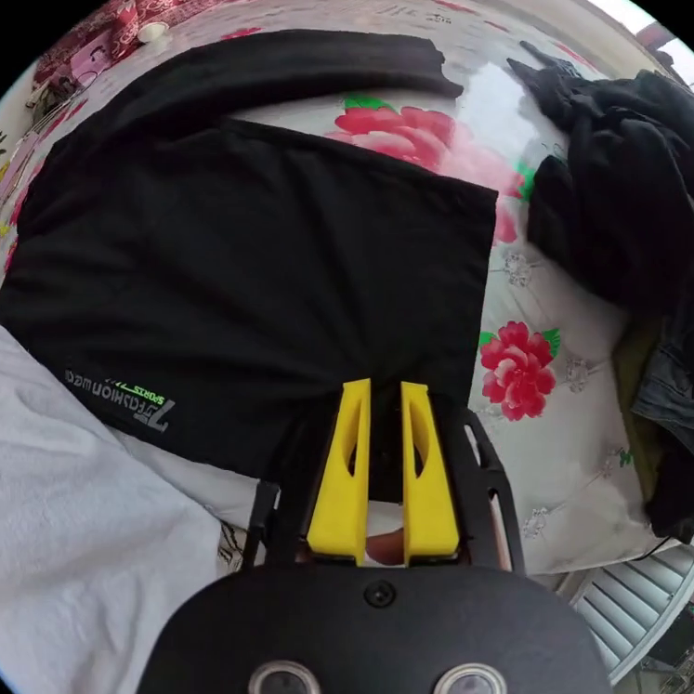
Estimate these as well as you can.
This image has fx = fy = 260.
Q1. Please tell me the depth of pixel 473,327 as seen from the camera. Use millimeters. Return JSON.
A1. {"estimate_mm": 199}

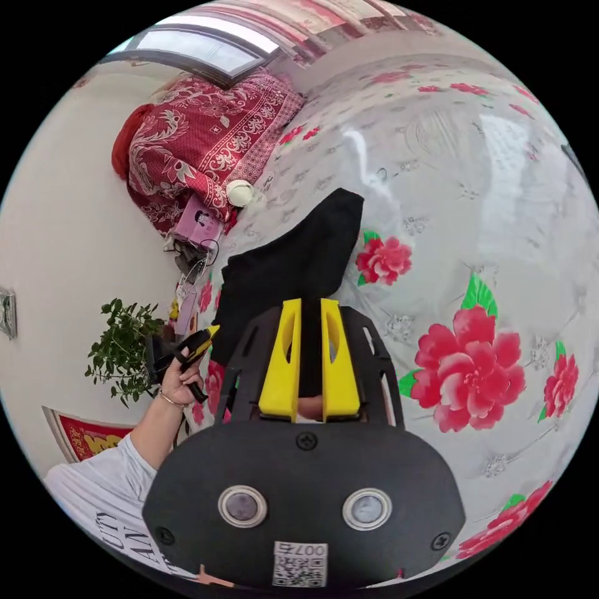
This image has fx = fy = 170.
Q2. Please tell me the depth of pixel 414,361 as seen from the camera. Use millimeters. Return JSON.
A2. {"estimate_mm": 190}

